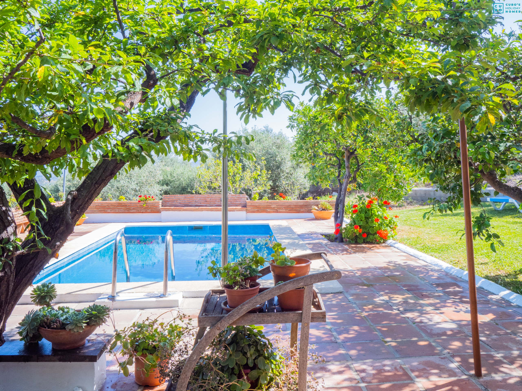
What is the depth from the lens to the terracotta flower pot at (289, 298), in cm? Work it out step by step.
Edges: (277, 299), (303, 299)
Real size across the view ≈ 12.8 cm
Size in the image = 303 - 277 = 26 px
Focal length ≈ 340 px
Distance = focal length * real size / size in the image = 340 * 12.8 / 26 = 167.4 cm
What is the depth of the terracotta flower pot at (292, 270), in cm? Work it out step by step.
Edges: (271, 271), (311, 262)
Real size across the view ≈ 22.2 cm
Size in the image = sqrt((311 - 271)^2 + (271 - 262)^2) = 41 px
Distance = focal length * real size / size in the image = 340 * 22.2 / 41 = 184.1 cm
